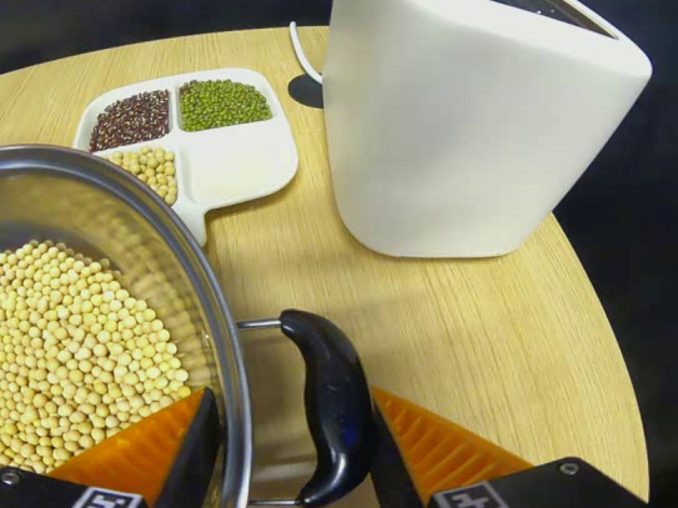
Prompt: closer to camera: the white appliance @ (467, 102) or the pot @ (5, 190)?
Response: white appliance

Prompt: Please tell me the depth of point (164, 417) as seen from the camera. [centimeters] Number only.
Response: 11.5

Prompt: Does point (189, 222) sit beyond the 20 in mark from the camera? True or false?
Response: False.

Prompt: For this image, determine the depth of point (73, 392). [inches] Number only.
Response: 5.8

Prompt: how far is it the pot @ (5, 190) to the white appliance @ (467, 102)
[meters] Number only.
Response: 0.217

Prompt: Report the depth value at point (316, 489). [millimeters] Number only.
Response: 105

